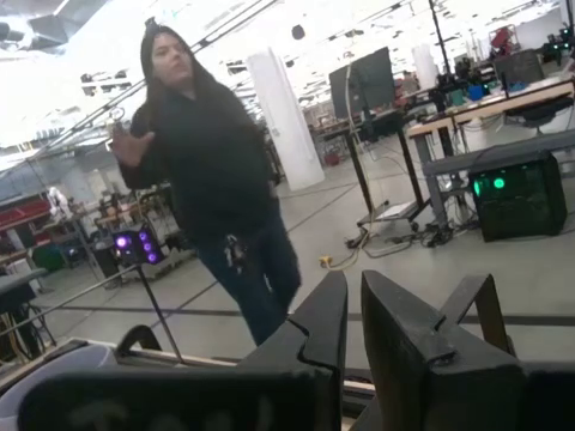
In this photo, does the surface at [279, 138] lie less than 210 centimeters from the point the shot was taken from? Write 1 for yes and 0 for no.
0
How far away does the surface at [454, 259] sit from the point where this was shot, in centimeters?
The camera is 238.6 centimeters from the surface at [454, 259].
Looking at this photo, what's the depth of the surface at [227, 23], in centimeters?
Somewhere near 468.6 centimeters.
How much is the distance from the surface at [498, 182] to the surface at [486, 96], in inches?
approx 25.4 inches
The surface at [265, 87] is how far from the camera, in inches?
That's 195.5 inches.
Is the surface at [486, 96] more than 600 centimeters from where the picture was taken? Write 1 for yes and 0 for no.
0
